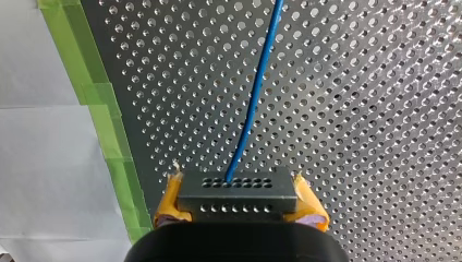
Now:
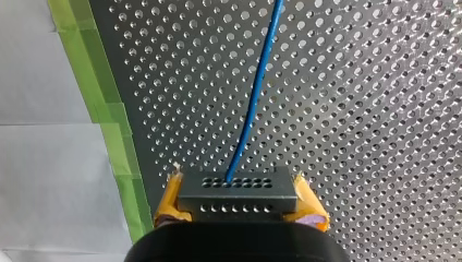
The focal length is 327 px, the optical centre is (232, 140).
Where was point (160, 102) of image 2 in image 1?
[150, 81]
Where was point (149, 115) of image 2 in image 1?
[139, 95]
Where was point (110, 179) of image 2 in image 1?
[101, 163]
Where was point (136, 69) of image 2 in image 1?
[123, 46]
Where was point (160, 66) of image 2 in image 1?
[148, 43]
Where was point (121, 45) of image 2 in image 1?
[107, 21]
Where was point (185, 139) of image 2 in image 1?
[177, 119]
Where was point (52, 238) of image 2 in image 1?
[45, 225]
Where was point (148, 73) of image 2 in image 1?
[136, 51]
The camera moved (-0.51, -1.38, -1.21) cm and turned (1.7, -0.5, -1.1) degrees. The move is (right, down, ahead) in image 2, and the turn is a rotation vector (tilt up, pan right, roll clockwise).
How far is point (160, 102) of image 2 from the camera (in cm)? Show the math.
Same point in image 1: (150, 81)
Lens distortion: small
With the camera's turn undone = (150, 81) rotated by (-1.7, 0.5, 1.1) degrees = (154, 90)
Shift in y = 90 - 102 = -12 px
Pixels from centre = 90 - 140 = -50 px
Depth = (focal length * move down - pixels from centre * move ahead) / shift = (327 * (-1.38) - (-50) * (-1.21)) / (-12) = (-451.26 - 60.5) / (-12) = -511.76 / (-12) = 42.6 cm
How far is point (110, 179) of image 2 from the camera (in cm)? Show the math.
Same point in image 1: (101, 163)
Lens distortion: small
With the camera's turn undone = (101, 163) rotated by (-1.7, 0.5, 1.1) degrees = (103, 170)
Shift in y = 170 - 179 = -9 px, too small to triangulate
Estimated depth ≈ 48.3 cm
